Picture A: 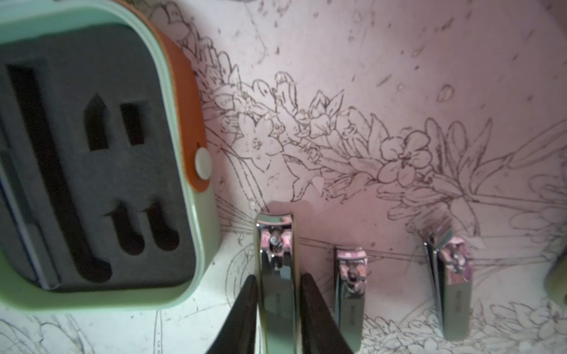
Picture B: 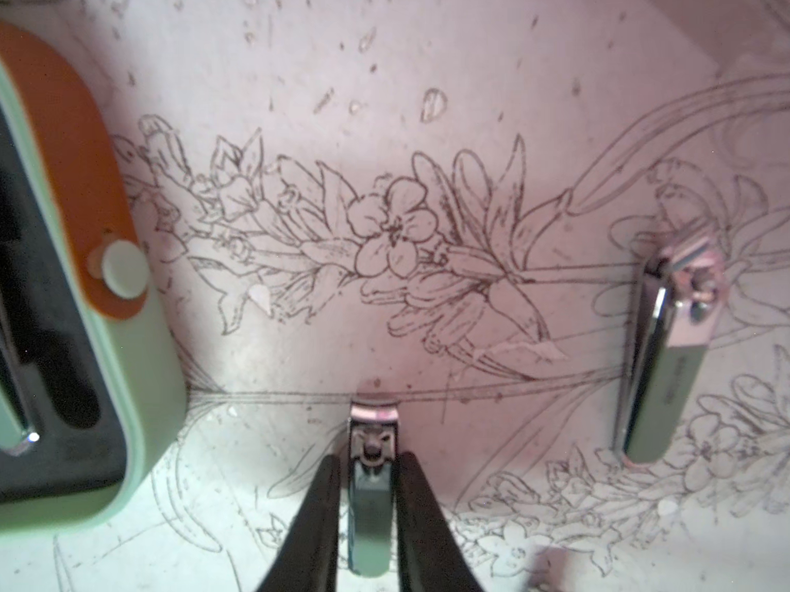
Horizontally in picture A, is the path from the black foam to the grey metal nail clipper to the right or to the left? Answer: right
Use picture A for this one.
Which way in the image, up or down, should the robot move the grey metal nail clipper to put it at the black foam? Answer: up
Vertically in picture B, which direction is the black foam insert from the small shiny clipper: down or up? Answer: down
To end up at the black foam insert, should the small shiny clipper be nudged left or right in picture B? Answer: left
